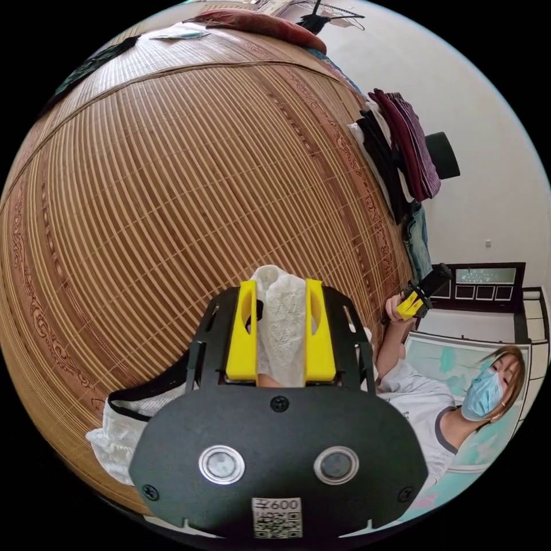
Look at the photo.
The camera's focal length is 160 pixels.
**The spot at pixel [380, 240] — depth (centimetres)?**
39.2 centimetres

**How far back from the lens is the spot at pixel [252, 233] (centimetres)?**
23.4 centimetres

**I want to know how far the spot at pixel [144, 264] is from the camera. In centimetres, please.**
15.8 centimetres

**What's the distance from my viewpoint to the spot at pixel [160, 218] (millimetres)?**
165 millimetres

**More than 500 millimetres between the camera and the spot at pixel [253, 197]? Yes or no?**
No

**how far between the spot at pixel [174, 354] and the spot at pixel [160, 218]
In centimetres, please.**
17.9 centimetres

